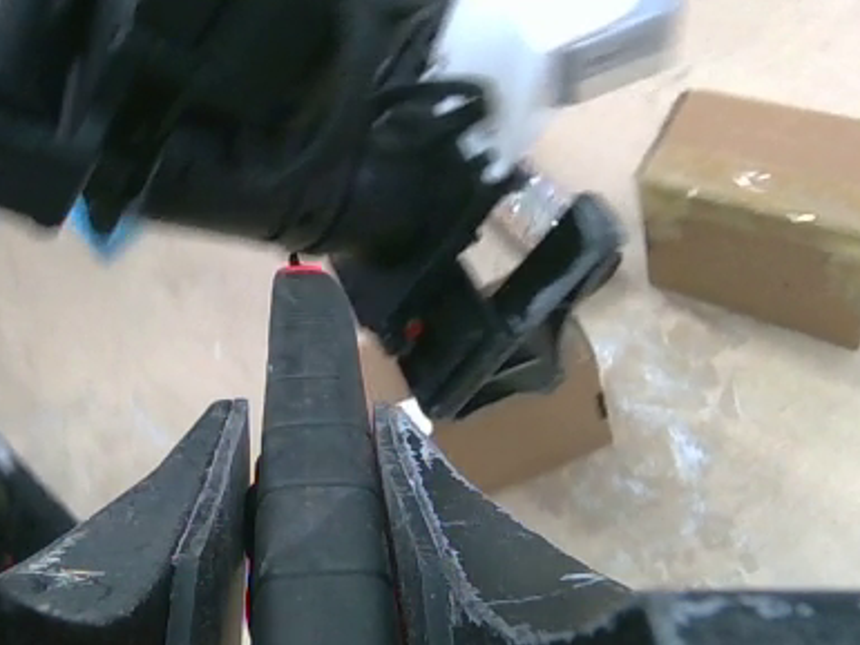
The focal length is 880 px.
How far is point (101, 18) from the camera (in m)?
0.24
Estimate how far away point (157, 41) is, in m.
0.23
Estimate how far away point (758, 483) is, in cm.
43.0
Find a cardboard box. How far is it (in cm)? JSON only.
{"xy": [778, 206], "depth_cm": 39.0}
